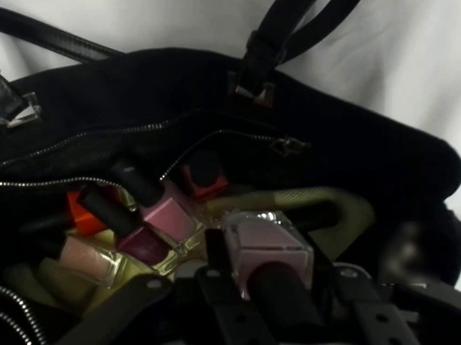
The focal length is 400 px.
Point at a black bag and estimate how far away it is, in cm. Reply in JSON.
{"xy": [34, 137], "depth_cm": 23.0}
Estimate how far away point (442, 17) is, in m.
0.259
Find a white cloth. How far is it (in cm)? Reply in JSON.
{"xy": [425, 59], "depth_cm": 27.0}
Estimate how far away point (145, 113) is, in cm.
23.1
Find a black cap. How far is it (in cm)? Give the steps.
Location: (144, 188)
Opposite edges: (113, 164), (158, 200)
Span in pixels = √((158 - 113)² + (200 - 164)²) = 58 px
True span ≈ 3.5 cm
Distance = focal length · true span / span in pixels = 400 · 3.5 / 58 = 24.1 cm
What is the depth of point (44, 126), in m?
0.227
